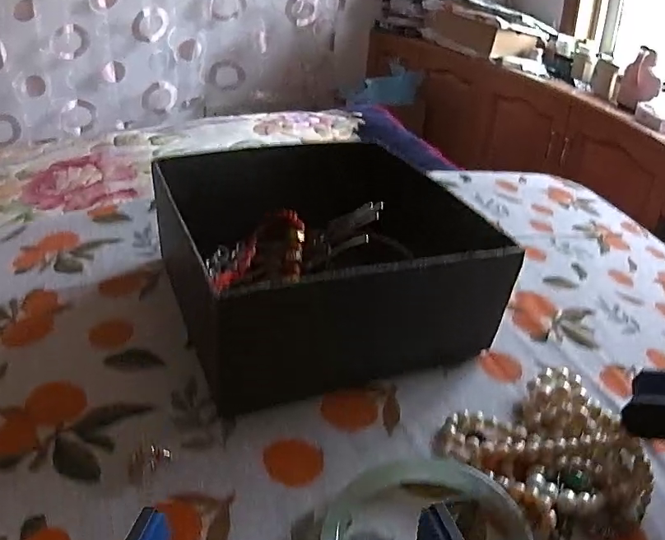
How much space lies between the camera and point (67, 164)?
1077mm

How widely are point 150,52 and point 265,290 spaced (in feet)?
6.59

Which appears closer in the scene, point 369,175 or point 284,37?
point 369,175

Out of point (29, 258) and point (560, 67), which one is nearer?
point (29, 258)

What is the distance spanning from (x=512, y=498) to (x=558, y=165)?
5.005ft

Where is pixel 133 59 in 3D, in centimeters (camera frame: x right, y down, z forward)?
(-75.2, -87.9, 179.5)

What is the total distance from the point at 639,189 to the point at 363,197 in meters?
1.26

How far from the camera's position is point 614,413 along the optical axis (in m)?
0.20

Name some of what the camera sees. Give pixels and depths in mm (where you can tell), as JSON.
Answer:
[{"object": "black box", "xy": [363, 314], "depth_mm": 177}, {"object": "red cord bracelet", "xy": [276, 240]}, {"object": "small ring-like trinket", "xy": [151, 458]}]

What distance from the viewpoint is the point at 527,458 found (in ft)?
0.54

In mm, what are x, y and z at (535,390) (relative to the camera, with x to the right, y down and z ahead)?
(86, 47, 196)

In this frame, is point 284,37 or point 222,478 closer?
point 222,478

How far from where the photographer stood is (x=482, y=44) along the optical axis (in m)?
1.65

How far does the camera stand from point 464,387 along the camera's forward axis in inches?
8.14

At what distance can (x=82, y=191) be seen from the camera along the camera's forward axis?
3.142ft

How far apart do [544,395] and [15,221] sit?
38.42 inches

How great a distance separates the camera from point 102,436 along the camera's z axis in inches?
6.44

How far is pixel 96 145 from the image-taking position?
1.18 metres
